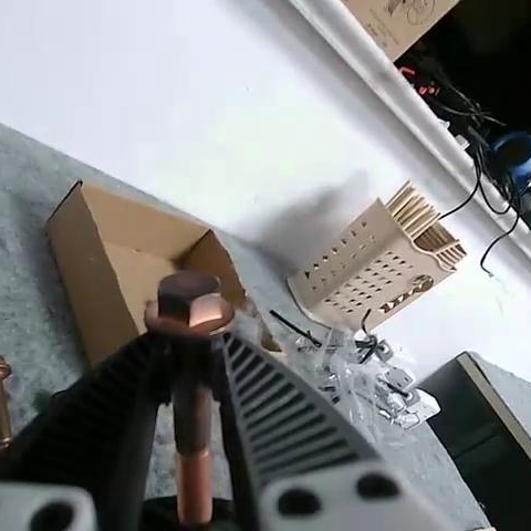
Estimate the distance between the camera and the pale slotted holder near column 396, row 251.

roughly 589 millimetres

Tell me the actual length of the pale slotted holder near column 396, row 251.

roughly 200 millimetres

